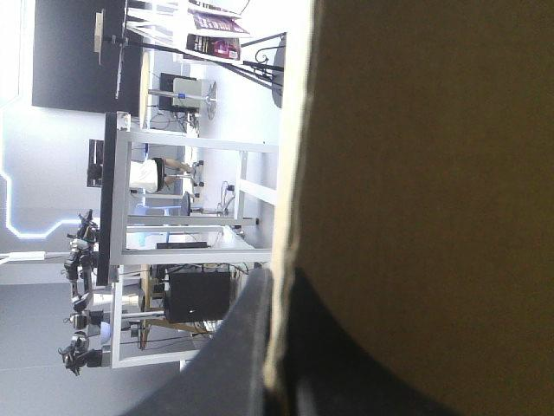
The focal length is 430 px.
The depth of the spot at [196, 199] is 18 feet.
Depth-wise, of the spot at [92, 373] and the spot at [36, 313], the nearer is the spot at [92, 373].
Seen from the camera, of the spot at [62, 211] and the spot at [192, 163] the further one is the spot at [192, 163].
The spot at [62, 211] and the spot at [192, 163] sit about 5 feet from each other.
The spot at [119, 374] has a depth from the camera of 13 feet.
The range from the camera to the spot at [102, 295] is 11 feet.
